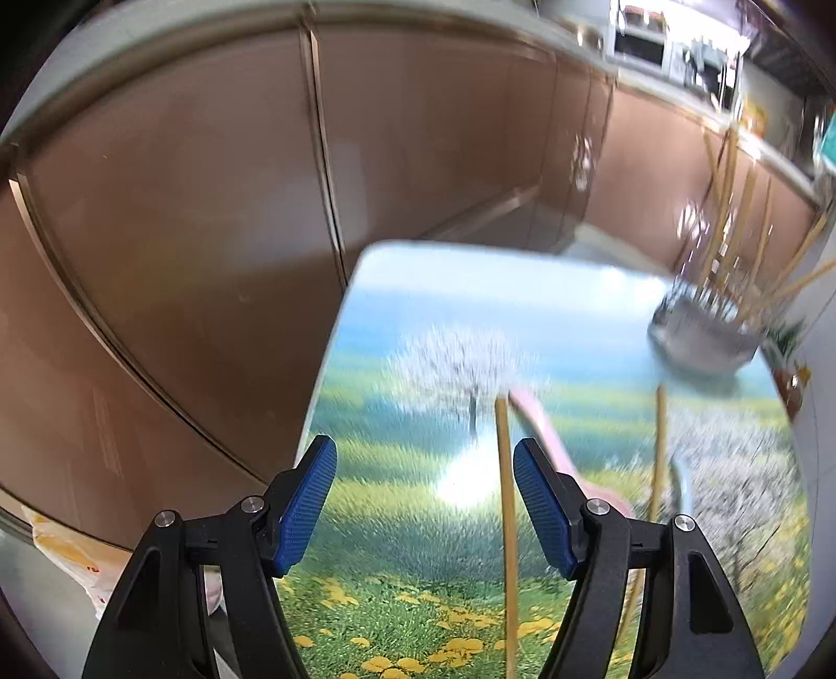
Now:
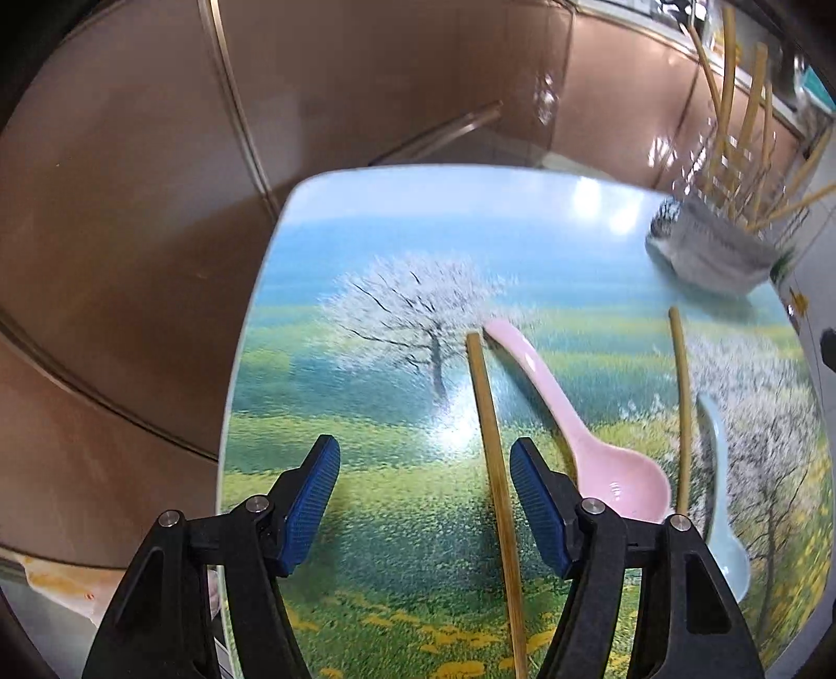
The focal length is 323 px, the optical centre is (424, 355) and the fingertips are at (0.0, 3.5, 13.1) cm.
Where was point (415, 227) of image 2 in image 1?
[463, 305]
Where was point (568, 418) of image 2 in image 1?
[563, 462]
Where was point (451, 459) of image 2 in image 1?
[477, 484]
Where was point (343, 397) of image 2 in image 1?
[401, 432]
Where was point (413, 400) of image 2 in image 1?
[453, 440]
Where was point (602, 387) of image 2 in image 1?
[592, 444]
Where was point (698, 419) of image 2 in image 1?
[670, 475]
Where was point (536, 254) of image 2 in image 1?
[555, 337]
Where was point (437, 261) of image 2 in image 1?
[479, 336]
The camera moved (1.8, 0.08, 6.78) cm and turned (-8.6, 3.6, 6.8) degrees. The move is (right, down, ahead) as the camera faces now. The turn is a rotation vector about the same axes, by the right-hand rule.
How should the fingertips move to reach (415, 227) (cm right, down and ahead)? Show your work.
In image 1: (463, 305)
Lens distortion: too large to triangulate
Depth ≈ 23.8 cm
Right of the camera ≈ -0.7 cm
Down from the camera ≈ -10.0 cm
From the fingertips = (right, down, depth) - fingertips = (-0.7, -10.0, 23.8) - (0.0, 3.5, 13.1) = (-0.7, -13.5, 10.7) cm
Is that point where the fingertips would close? no
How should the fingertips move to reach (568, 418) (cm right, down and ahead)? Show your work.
In image 1: (563, 462)
Lens distortion: too large to triangulate
Depth ≈ 15.3 cm
Right of the camera ≈ 7.5 cm
Down from the camera ≈ 3.2 cm
From the fingertips = (right, down, depth) - fingertips = (7.5, 3.2, 15.3) - (0.0, 3.5, 13.1) = (7.5, -0.3, 2.2) cm
Is that point where the fingertips would close? no
